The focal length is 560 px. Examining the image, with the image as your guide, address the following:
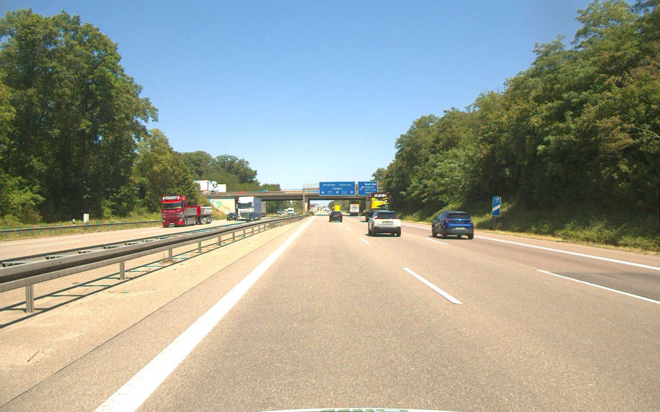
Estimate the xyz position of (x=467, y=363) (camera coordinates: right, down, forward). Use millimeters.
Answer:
(1363, 1578, 5717)

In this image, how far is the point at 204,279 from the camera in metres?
12.6

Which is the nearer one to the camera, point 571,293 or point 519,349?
point 519,349

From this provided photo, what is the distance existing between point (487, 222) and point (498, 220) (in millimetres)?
1233

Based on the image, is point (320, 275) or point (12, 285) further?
point (320, 275)

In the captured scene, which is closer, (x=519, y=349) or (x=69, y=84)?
(x=519, y=349)

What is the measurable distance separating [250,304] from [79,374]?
4.14 m

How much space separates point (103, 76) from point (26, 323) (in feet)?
247

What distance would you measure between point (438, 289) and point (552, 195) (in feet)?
116

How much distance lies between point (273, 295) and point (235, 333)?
3.35 metres

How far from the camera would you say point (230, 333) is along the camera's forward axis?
699 cm

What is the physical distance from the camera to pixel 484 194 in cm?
6655

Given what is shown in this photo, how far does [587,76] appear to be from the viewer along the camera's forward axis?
40.4 meters

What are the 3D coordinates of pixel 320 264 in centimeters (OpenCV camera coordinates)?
(-43, 172, 1618)

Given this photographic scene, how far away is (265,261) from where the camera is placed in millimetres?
17152

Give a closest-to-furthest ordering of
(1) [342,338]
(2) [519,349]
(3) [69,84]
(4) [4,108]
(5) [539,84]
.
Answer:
(2) [519,349] < (1) [342,338] < (5) [539,84] < (4) [4,108] < (3) [69,84]

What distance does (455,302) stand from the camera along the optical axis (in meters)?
9.53

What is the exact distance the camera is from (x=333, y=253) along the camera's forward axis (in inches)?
819

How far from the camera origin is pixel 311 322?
766 centimetres

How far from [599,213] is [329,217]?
42.2m

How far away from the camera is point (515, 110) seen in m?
58.0

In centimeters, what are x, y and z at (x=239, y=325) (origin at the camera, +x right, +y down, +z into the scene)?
(-131, 160, 758)

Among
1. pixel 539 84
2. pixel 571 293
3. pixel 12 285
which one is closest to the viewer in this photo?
pixel 12 285
